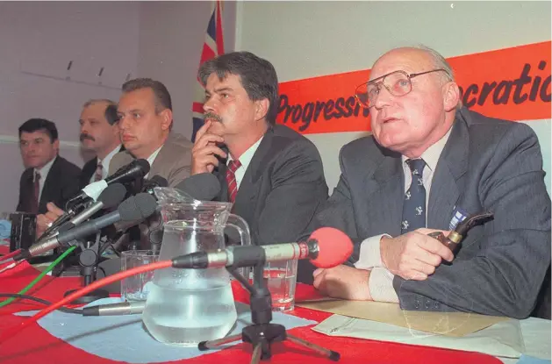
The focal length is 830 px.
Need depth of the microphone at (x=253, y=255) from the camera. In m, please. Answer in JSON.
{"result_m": 1.18}
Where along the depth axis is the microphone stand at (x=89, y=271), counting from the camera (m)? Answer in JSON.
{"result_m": 1.67}
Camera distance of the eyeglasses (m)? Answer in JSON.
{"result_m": 2.00}
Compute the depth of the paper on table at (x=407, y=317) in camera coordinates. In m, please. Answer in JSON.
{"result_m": 1.52}
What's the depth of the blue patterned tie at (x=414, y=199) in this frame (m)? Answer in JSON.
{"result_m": 1.97}
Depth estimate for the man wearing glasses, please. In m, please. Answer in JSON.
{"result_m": 1.88}
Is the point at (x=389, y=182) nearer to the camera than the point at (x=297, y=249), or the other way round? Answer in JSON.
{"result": "point at (x=297, y=249)"}
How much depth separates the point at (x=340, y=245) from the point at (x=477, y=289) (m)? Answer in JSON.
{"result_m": 0.38}
